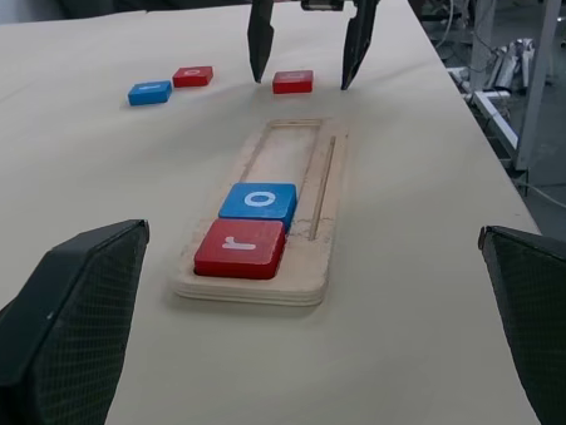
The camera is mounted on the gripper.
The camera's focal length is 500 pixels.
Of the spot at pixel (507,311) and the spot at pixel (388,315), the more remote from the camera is the spot at pixel (388,315).
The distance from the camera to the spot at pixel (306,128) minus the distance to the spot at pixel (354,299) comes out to 12.4 cm.
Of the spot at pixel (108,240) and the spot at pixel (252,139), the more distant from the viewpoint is the spot at pixel (252,139).
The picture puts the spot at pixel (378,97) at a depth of 35.2 cm.
